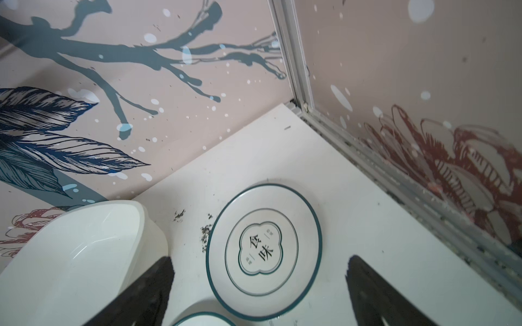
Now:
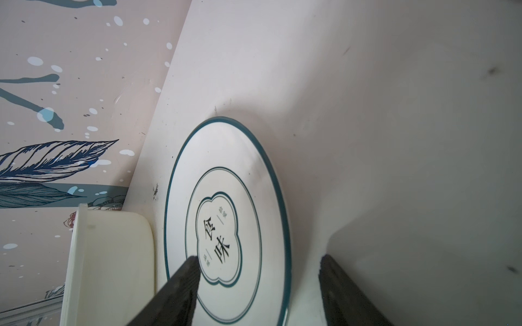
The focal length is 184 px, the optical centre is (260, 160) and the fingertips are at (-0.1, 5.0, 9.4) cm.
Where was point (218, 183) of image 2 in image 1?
[267, 216]
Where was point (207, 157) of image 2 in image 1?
[261, 202]
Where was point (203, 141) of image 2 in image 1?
[262, 193]
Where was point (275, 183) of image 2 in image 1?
[317, 223]
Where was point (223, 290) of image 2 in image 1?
[262, 276]
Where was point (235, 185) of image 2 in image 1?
[281, 219]
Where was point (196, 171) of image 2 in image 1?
[248, 207]
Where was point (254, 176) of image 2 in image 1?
[299, 217]
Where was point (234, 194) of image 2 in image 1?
[280, 224]
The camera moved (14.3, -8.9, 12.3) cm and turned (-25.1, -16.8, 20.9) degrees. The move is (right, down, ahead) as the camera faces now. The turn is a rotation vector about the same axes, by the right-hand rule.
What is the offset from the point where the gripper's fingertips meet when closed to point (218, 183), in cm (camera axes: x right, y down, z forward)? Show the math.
In image 1: (267, 216)
Lens distortion: small
Corrected for the turn = (267, 216) rotated by (25.1, 16.8, -20.9) degrees = (328, 119)
Parallax in x = 328 - 218 = 110 px
Pixels from centre = 328 - 260 = 68 px
Depth = (focal length * move right - pixels from centre * move ahead) / parallax = (184 * 14.3 - 68 * 12.3) / 110 = (2631.2 - 836.4) / 110 = 1794.8 / 110 = 16.3 cm
Right of the camera = (x - centre x) * depth / focal length = (218 - 260) * 16.3 / 184 = -3.7 cm
Down from the camera = (y - centre y) * depth / focal length = (183 - 160) * 16.3 / 184 = 2.0 cm
Offset = (right, down, depth) - fingertips = (-3.7, 2.0, 16.3) - (-0.1, 5.0, 9.4) = (-3.6, -3.0, 6.9) cm
Is that point where the fingertips would close? no
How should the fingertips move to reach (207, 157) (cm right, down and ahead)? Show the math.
In image 1: (261, 202)
Lens distortion: small
Corrected for the turn = (261, 202) rotated by (25.1, 16.8, -20.9) degrees = (317, 108)
Parallax in x = 317 - 207 = 110 px
Pixels from centre = 317 - 260 = 57 px
Depth = (focal length * move right - pixels from centre * move ahead) / parallax = (184 * 14.3 - 57 * 12.3) / 110 = (2631.2 - 701.1) / 110 = 1930.1 / 110 = 17.5 cm
Right of the camera = (x - centre x) * depth / focal length = (207 - 260) * 17.5 / 184 = -5.0 cm
Down from the camera = (y - centre y) * depth / focal length = (157 - 160) * 17.5 / 184 = -0.3 cm
Offset = (right, down, depth) - fingertips = (-5.0, -0.3, 17.5) - (-0.1, 5.0, 9.4) = (-4.9, -5.3, 8.1) cm
Is that point where the fingertips would close? no
